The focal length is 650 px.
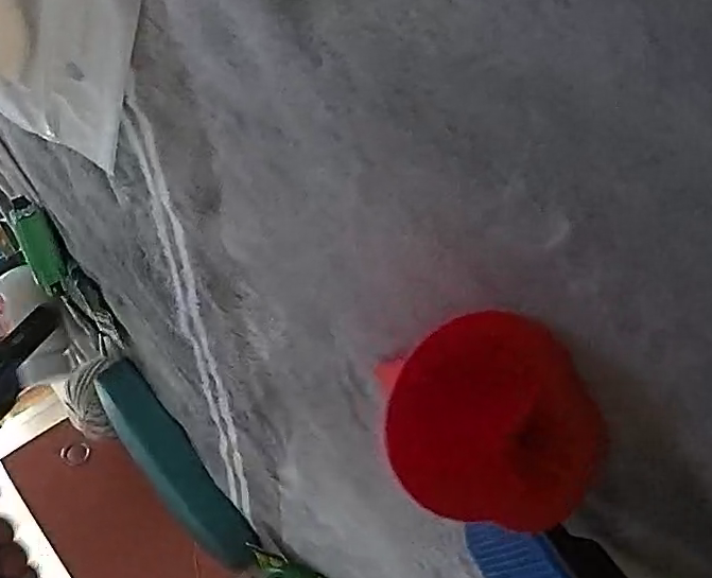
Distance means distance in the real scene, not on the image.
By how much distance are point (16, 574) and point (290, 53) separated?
1.061ft

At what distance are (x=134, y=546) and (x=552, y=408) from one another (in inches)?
16.17

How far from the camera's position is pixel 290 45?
8.4cm

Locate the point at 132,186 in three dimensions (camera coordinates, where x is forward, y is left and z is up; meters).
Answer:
(0.184, 0.066, 0.031)

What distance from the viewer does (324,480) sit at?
0.20 m

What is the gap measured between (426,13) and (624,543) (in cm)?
8.1

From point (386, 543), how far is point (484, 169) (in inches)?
5.82

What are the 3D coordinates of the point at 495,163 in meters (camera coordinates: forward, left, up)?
(0.071, -0.016, 0.014)

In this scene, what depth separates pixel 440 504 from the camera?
0.268 feet

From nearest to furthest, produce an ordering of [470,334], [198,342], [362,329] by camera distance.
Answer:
1. [470,334]
2. [362,329]
3. [198,342]

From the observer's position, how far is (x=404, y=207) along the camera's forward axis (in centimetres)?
8.9

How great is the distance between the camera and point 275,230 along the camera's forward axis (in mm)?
126

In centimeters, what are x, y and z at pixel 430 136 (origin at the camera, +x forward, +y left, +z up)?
(7.6, -0.9, 1.8)

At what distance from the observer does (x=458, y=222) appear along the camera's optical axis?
82 millimetres

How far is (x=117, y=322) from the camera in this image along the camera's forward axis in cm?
36.4

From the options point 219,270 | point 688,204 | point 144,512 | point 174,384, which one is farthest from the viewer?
point 144,512

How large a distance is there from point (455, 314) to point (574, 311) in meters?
0.02

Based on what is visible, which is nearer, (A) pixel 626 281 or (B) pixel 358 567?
(A) pixel 626 281

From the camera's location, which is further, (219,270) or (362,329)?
(219,270)

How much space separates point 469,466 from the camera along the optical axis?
82 mm

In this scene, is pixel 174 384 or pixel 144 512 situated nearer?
pixel 174 384

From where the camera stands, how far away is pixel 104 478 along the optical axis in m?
0.45
